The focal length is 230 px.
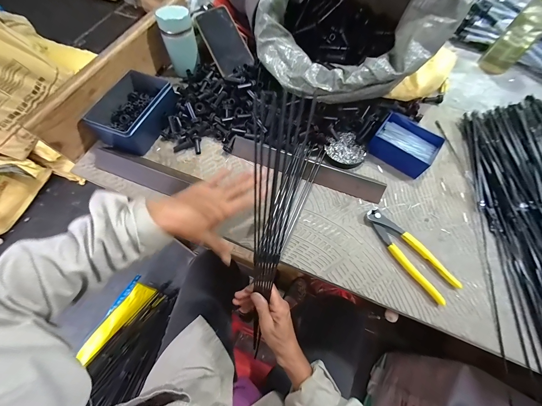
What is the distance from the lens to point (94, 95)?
0.418m

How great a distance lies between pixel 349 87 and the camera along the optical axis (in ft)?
1.287

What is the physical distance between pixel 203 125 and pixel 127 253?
293 millimetres

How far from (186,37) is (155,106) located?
0.597 feet

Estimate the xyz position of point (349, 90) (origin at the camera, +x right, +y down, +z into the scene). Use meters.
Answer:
(0.135, -0.194, 0.399)

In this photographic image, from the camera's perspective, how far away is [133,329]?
991 millimetres

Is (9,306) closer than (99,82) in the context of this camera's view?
Yes

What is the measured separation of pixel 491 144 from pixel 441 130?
8.9 cm

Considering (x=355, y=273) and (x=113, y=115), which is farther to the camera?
(x=113, y=115)

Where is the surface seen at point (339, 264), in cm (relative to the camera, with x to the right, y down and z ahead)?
(10.7, 9.7, 36.2)

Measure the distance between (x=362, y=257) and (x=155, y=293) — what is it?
1.043 m

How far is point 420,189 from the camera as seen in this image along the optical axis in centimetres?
43.2

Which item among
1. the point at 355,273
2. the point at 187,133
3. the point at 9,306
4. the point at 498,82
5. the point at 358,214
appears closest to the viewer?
the point at 9,306

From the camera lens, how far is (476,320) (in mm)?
335

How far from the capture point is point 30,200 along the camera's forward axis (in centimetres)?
128.9

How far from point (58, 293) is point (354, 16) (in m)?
0.728

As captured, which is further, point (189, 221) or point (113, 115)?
point (113, 115)

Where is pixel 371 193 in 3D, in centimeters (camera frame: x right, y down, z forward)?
(17.7, -1.8, 40.8)

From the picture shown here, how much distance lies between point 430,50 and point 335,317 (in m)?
0.509

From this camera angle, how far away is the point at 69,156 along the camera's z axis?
0.426 m

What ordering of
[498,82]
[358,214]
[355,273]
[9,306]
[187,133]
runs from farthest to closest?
1. [498,82]
2. [187,133]
3. [358,214]
4. [355,273]
5. [9,306]

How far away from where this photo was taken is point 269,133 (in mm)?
442

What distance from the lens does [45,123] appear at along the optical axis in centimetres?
36.7
